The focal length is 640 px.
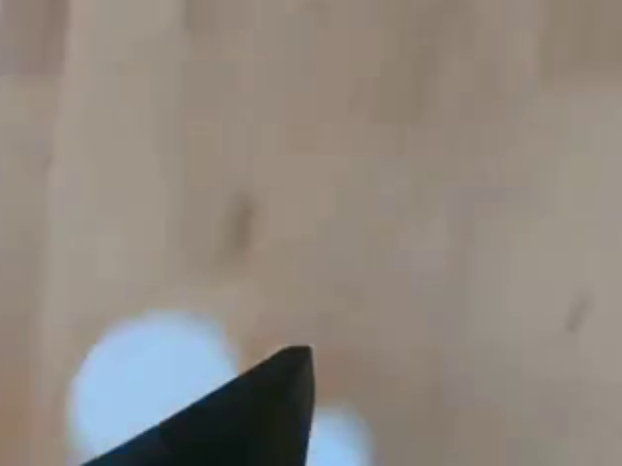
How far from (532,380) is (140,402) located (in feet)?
0.446

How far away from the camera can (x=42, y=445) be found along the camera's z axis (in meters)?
0.234

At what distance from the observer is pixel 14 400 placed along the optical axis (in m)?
0.238

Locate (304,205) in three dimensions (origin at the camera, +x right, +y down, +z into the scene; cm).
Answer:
(-0.1, -1.0, 24.5)

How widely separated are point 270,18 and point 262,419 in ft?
0.692

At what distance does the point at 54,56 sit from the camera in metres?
0.265

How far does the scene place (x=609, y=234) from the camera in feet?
0.764

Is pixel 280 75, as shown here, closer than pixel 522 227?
No

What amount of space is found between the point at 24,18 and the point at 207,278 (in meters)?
0.125

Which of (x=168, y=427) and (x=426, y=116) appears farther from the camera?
(x=426, y=116)

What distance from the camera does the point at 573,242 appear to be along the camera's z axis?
233 millimetres

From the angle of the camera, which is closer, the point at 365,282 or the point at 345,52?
the point at 365,282

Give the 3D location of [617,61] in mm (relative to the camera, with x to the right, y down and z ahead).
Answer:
(125, -71, 248)

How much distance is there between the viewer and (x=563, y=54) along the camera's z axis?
0.250 metres

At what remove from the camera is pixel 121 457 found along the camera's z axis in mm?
70

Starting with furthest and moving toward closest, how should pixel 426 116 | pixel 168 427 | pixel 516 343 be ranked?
1. pixel 426 116
2. pixel 516 343
3. pixel 168 427

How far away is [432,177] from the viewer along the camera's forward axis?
0.243 metres

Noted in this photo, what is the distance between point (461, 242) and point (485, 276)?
0.051 feet

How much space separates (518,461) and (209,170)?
0.157m

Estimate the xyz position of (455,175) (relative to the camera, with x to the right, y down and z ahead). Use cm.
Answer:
(5.6, -2.2, 24.3)

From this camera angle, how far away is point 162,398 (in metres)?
0.169

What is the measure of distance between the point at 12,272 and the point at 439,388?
160 millimetres

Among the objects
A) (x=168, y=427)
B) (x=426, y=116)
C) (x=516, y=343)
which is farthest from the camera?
(x=426, y=116)
